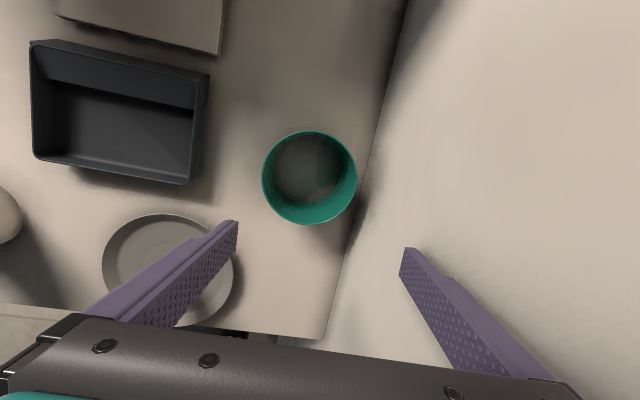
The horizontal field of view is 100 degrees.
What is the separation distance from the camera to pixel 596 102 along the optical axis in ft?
0.335

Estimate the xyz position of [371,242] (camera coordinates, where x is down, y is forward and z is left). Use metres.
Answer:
(0.050, 0.316, -0.060)

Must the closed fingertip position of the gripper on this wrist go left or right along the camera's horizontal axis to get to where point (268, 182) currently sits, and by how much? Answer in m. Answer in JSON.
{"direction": "left", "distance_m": 0.065}

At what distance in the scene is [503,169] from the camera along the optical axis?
14.0 cm

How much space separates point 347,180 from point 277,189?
9.9 cm

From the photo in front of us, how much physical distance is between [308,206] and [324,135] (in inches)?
4.45

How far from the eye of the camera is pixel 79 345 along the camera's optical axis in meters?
0.061

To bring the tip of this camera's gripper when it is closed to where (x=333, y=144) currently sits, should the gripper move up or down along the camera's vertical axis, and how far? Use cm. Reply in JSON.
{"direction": "up", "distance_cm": 11.0}

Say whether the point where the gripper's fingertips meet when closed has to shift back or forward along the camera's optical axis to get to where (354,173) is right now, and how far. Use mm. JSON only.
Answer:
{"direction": "forward", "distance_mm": 110}

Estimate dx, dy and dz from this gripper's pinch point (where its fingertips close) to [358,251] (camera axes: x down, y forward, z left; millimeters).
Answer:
(31, 153, -51)

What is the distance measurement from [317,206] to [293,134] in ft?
0.389

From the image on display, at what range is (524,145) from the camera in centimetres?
13.0

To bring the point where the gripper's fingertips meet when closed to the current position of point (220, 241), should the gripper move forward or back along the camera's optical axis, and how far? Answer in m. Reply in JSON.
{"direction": "back", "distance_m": 0.040}

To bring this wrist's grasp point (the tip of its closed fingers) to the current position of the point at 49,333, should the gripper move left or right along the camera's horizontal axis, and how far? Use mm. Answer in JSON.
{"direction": "left", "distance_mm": 75}

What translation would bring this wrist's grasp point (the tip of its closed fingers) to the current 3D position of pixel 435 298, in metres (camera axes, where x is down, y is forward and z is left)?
(0.016, -0.060, -0.062)

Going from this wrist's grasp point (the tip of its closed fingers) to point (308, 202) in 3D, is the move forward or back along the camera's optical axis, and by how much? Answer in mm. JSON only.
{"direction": "forward", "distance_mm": 193}

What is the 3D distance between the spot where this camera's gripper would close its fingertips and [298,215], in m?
0.142

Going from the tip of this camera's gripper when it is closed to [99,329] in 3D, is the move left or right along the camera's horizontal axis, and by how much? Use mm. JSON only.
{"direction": "left", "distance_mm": 55}

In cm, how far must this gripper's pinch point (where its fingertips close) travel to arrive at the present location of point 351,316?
17.6

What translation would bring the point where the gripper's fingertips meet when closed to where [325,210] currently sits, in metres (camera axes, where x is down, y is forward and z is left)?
(-0.023, 0.148, -0.007)
